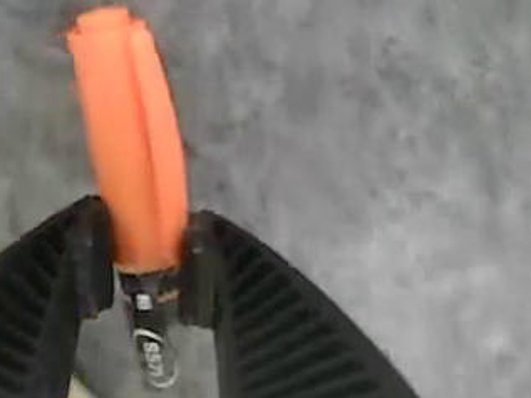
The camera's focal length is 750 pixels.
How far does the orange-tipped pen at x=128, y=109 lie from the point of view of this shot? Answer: 11.7 cm
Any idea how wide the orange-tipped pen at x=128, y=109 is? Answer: 1.4 cm
